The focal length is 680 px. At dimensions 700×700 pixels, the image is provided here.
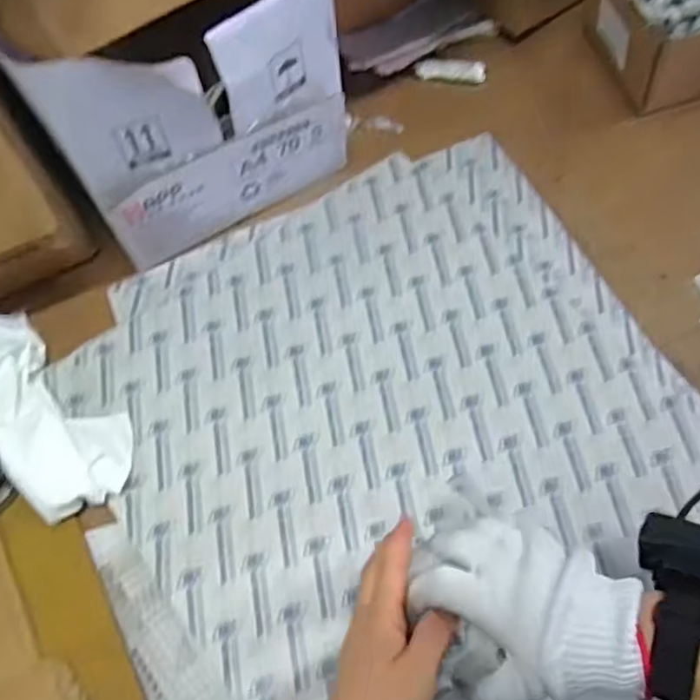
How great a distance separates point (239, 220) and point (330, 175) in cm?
10.0

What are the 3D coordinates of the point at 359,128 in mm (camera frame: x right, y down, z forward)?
(11, -226, 703)

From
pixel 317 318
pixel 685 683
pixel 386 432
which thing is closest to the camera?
pixel 685 683

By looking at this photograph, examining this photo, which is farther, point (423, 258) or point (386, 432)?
point (423, 258)

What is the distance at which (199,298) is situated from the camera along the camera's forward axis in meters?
0.619

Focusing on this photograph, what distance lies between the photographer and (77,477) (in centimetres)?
52.8

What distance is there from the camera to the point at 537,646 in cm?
35.9

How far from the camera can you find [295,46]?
0.547m

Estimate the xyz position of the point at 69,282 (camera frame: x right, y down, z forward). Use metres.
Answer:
(-0.257, -0.061, 0.658)

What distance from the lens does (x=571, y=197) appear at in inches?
24.99

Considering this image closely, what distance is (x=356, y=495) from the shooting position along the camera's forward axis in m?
0.518

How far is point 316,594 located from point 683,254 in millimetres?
430

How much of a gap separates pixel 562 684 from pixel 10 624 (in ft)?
1.287

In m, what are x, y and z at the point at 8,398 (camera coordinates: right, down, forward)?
(-0.260, 0.038, 0.550)

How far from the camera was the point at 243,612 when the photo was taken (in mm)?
486

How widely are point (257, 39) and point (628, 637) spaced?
473 millimetres

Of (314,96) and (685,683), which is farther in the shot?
(314,96)

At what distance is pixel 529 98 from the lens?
0.756m

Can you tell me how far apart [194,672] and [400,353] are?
0.942 ft

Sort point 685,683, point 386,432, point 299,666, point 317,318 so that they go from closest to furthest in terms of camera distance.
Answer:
1. point 685,683
2. point 299,666
3. point 386,432
4. point 317,318

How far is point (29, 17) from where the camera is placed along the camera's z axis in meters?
0.459

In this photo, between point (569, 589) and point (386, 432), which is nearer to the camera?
point (569, 589)

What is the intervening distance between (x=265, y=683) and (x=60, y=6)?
46.0 cm
